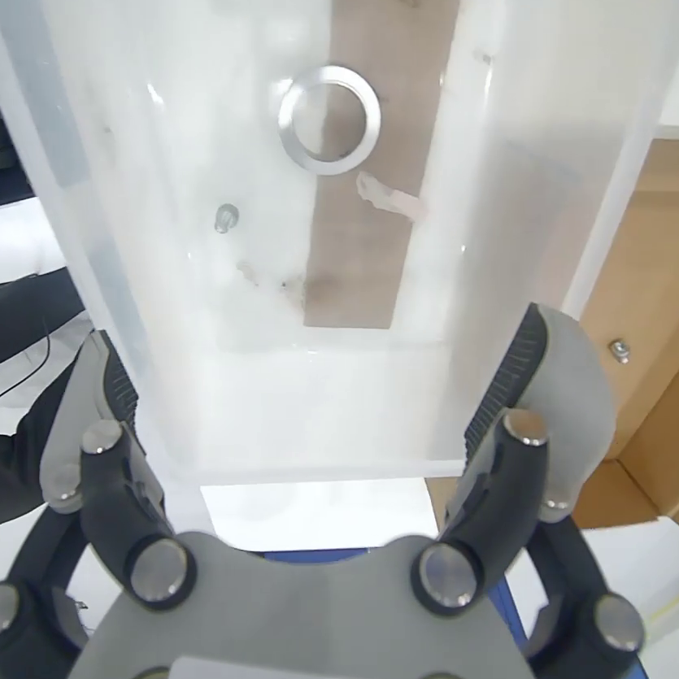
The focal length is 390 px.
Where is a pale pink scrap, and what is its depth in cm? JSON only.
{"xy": [389, 197], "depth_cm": 22.7}
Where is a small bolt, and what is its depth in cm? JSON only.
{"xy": [225, 216], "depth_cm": 22.7}
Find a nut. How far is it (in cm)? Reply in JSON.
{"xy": [618, 350], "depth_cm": 29.6}
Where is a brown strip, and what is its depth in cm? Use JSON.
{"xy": [392, 3], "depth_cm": 17.4}
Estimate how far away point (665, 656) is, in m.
2.852
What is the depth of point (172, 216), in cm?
22.5
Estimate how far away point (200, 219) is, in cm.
22.7
